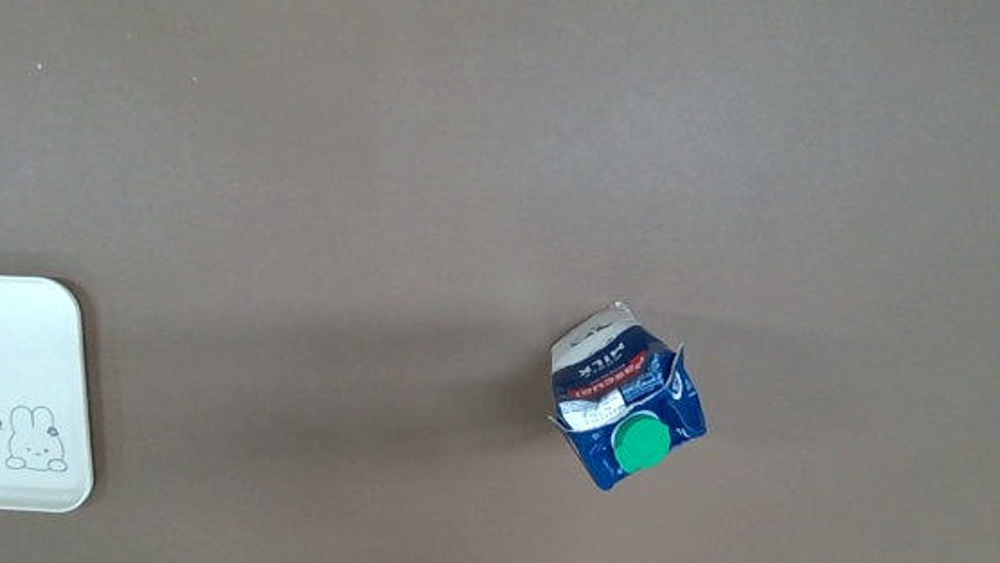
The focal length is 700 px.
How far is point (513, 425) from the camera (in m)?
0.612
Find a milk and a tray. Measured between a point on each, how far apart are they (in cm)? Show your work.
Milk: at (625, 418), depth ≈ 40.7 cm
Tray: at (0, 394), depth ≈ 63.0 cm
Difference across the image ≈ 52.6 cm
Depth difference = 63.0 - 40.7 = 22.3 cm
Total distance = sqrt(difference across the image^2 + depth difference^2) = sqrt(52.6^2 + 22.3^2) = 57.1 cm
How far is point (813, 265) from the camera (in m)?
0.570
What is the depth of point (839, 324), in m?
0.578
